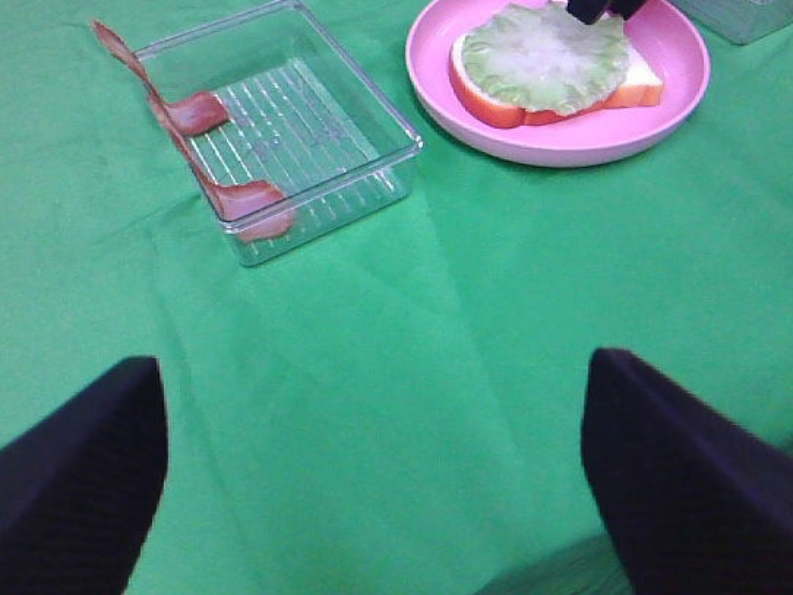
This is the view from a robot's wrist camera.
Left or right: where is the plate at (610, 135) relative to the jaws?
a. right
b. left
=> a
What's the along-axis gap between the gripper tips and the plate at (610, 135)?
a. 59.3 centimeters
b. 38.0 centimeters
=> b
